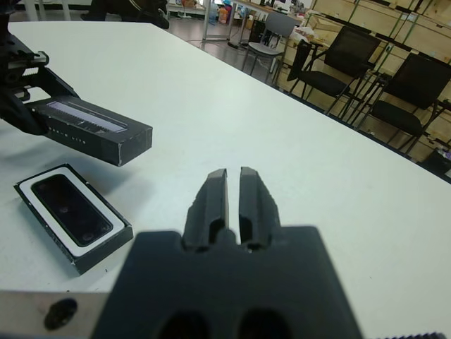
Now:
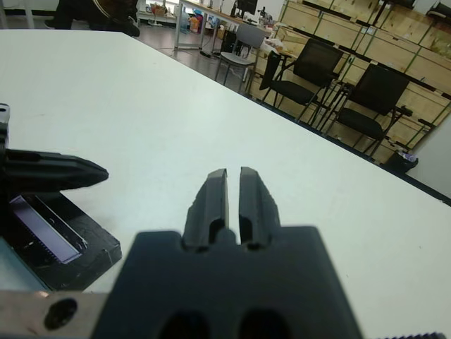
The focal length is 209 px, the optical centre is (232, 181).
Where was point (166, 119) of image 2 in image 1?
[190, 110]
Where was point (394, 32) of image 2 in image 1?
[438, 19]
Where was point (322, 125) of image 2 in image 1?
[353, 118]
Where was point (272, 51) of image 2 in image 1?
[302, 40]
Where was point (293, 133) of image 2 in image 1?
[321, 125]
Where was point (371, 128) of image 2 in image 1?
[408, 123]
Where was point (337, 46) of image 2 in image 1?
[373, 34]
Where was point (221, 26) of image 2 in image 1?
[250, 16]
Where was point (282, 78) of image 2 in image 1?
[312, 68]
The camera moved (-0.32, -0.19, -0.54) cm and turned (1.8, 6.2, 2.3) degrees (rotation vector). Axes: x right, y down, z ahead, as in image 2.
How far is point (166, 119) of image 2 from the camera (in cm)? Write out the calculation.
Match in image 1: (190, 110)
Lens distortion: small
Corrected for the turn = (190, 110) rotated by (-1.8, -6.2, -2.3) degrees = (164, 118)
Parallax in x = 164 - 166 = -2 px, too small to triangulate
Depth ≈ 40.2 cm
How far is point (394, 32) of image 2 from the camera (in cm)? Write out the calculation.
Match in image 1: (438, 19)
Lens distortion: too large to triangulate
Depth ≈ 184.4 cm
